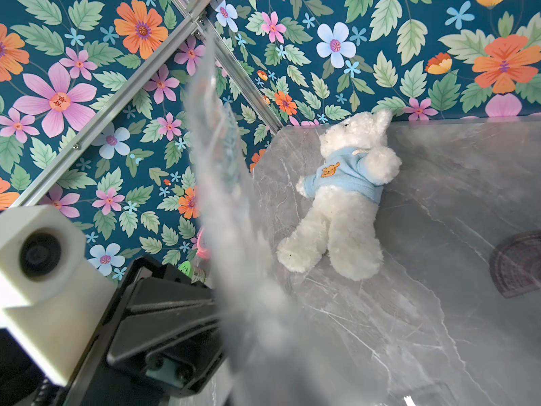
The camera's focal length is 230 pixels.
Question: What's the depth to the surface at <243, 129>?
Answer: 78.7 centimeters

Question: Quick one: depth of the surface at <325, 292>?
Answer: 39.0 centimeters

Question: Report the depth value at the surface at <470, 241>.
Answer: 31.0 centimeters

Question: Depth reading at the surface at <34, 327>?
Answer: 9.6 centimeters

Question: distance camera the surface at <421, 361>
Answer: 27.8 centimeters

Question: Depth comparison between the surface at <379, 57> and the surface at <350, 208>: which is farther?
Answer: the surface at <379, 57>

Question: What distance separates the surface at <470, 241> from the surface at <379, 57>?
Answer: 32.7 centimeters

